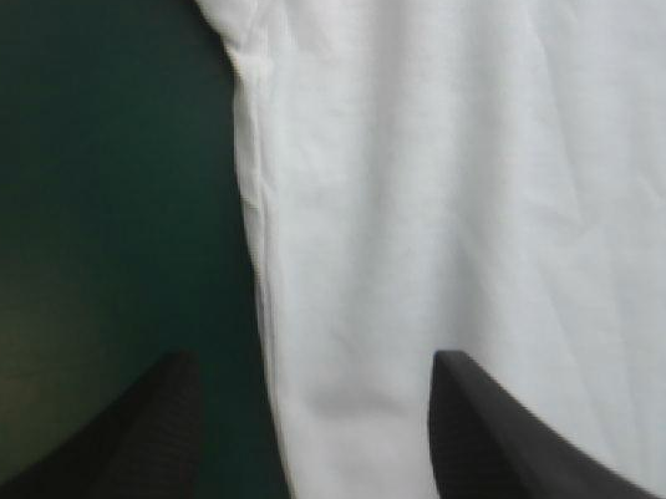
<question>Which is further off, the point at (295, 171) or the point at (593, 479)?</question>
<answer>The point at (295, 171) lies farther out.</answer>
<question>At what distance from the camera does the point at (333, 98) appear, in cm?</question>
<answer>Maybe 18.2 centimeters.</answer>
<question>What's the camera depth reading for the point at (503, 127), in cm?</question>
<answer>About 19.1 centimeters from the camera.</answer>
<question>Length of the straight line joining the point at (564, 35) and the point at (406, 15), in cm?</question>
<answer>It's about 5.1 centimeters.</answer>
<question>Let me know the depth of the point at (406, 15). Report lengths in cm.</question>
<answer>The depth is 18.5 centimeters.</answer>
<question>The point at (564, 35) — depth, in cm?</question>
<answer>Its depth is about 19.4 centimeters.</answer>
